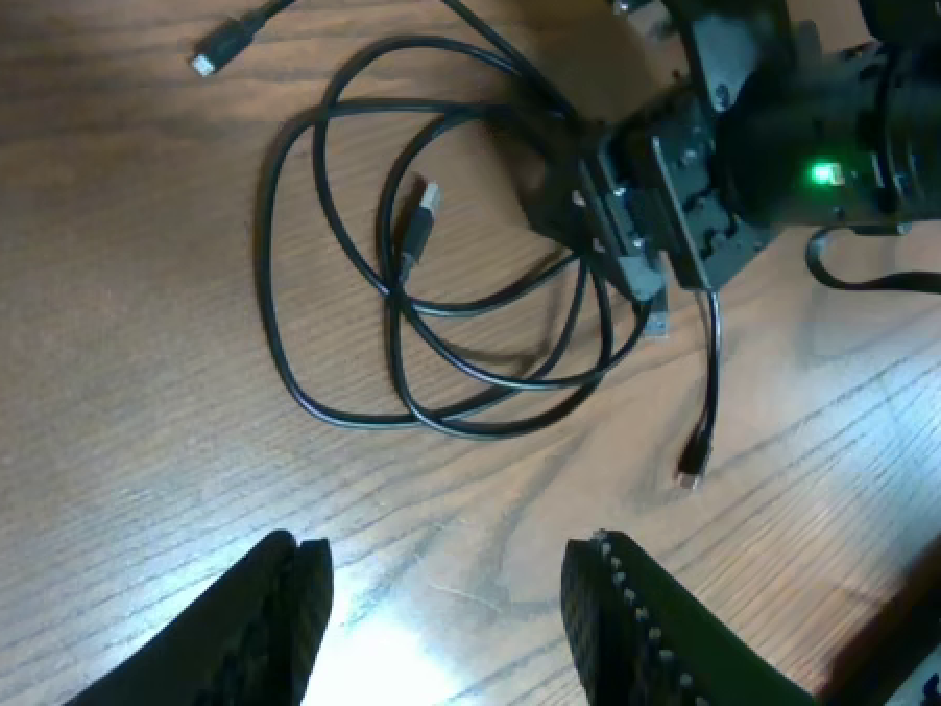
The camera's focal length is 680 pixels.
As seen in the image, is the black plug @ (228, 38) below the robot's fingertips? No.
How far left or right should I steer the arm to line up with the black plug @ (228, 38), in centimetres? To line the gripper up with the black plug @ (228, 38), it needs to move 8.8 centimetres to the left.
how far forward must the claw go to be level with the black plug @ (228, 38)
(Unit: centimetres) Along where the gripper points, the separation between its tips and the black plug @ (228, 38) is 22.0 centimetres.
